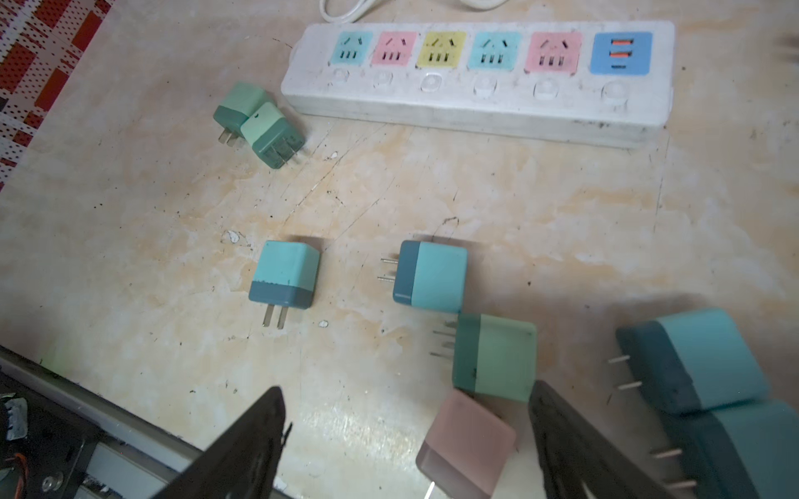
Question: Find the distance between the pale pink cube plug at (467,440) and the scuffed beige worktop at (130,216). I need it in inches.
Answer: 15.4 inches.

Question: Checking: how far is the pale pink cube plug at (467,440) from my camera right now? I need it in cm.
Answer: 15.6 centimeters.

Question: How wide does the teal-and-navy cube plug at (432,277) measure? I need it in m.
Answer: 0.045 meters.

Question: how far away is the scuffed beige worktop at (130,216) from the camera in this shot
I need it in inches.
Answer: 12.1 inches.

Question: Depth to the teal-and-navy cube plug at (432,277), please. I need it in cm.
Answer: 18.2 centimeters.

